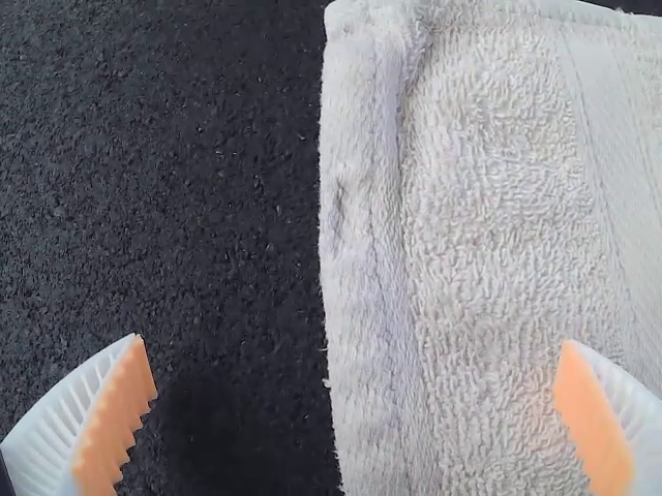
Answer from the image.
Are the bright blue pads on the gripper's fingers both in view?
Both are in view, but they're orange.

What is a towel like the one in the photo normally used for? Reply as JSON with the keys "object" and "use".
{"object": "towel", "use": "drying things or wiping them"}

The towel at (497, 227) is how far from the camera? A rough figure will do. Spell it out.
Twelve centimetres

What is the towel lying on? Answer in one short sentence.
The towel is lying on a dark, rough-textured surface.

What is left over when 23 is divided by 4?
3

